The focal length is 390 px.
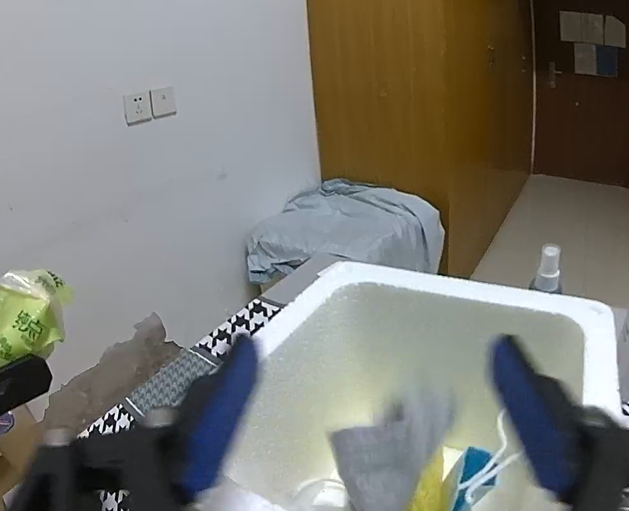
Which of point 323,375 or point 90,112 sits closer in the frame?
point 323,375

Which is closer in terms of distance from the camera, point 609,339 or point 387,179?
point 609,339

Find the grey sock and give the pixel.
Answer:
(393, 464)

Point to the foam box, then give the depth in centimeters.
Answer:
(299,332), 20.0 centimeters

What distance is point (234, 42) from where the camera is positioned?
115.3cm

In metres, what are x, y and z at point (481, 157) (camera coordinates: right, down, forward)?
(0.786, -0.469, 1.669)

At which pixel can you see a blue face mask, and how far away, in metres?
[474, 470], 0.160 metres

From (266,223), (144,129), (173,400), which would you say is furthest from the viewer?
(266,223)

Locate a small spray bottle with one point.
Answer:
(548, 269)

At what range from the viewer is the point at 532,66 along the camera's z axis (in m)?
2.791

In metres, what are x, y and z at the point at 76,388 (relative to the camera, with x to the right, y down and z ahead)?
(-0.721, 0.393, 0.939)

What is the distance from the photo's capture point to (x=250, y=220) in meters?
1.412

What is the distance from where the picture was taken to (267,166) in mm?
1426

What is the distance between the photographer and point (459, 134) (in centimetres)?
137.7

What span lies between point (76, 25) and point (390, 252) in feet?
3.830

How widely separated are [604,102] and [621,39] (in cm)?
65.8

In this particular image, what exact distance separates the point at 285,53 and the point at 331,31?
0.695 ft

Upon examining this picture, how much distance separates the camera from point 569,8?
7.739 ft

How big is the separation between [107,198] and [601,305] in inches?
43.26

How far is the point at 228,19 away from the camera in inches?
43.38

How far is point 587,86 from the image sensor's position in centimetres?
259.1

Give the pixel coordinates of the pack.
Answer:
(19, 329)
